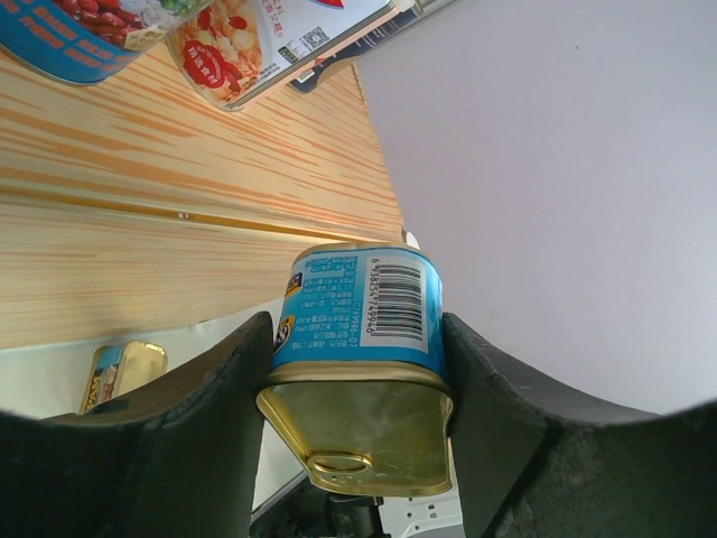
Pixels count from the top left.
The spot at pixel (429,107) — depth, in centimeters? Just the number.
83.5
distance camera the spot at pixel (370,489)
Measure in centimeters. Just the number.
16.5
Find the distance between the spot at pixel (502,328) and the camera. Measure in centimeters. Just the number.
80.1
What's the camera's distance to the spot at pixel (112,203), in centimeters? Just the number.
16.1
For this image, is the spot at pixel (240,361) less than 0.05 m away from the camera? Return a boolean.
false
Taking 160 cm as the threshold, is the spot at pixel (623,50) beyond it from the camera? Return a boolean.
false
